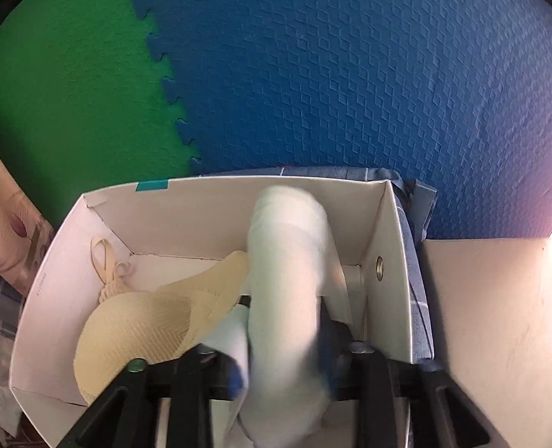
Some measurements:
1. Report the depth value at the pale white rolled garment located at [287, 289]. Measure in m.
Approx. 0.101 meters.
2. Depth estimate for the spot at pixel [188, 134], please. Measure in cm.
Approx. 31.0 centimeters.
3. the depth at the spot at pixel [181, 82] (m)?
Approx. 0.248 meters.
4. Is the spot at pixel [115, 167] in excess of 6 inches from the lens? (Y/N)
Y.
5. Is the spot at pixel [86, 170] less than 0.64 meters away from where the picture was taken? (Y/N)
Y.
